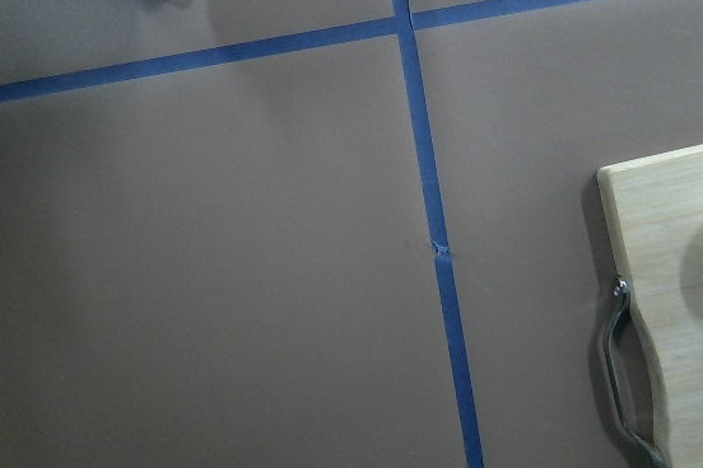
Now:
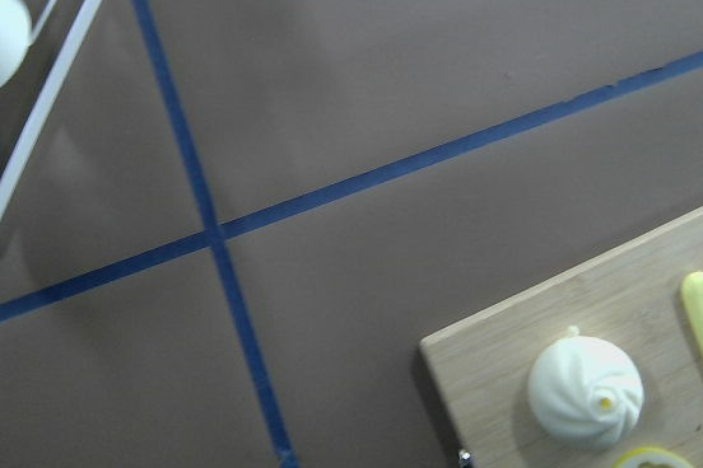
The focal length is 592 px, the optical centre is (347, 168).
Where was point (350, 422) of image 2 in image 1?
[511, 233]
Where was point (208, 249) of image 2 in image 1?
[395, 36]
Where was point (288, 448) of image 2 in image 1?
[445, 244]
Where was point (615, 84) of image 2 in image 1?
out of view
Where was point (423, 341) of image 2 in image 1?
[606, 168]
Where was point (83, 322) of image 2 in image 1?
[261, 86]
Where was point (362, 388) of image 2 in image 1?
[528, 203]
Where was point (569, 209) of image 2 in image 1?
out of view
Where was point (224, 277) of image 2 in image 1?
[408, 68]
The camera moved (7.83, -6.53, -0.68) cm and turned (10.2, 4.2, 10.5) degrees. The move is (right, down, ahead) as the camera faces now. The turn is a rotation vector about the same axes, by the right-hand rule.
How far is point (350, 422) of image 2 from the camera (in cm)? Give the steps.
In image 1: (511, 233)
Lens distortion: small
Corrected for the turn = (511, 233) rotated by (-10.2, -4.2, -10.5) degrees = (488, 312)
Shift in x = 488 − 350 = 138 px
Pixels from centre = 488 − 347 = 141 px
Depth = (focal length × move right − pixels from centre × move ahead) ÷ shift = (592 × 7.83 − 141 × (-0.68)) ÷ 138 = (4635.36 − (-95.88)) ÷ 138 = 4731.24 ÷ 138 = 34.3 cm
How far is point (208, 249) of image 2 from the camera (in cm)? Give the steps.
In image 1: (395, 36)
Lens distortion: small
Corrected for the turn = (395, 36) rotated by (-10.2, -4.2, -10.5) degrees = (336, 141)
Shift in x = 336 − 208 = 128 px
Pixels from centre = 336 − 347 = -11 px
Depth = (focal length × move right − pixels from centre × move ahead) ÷ shift = (592 × 7.83 − (-11) × (-0.68)) ÷ 128 = (4635.36 − 7.48) ÷ 128 = 4627.88 ÷ 128 = 36.2 cm
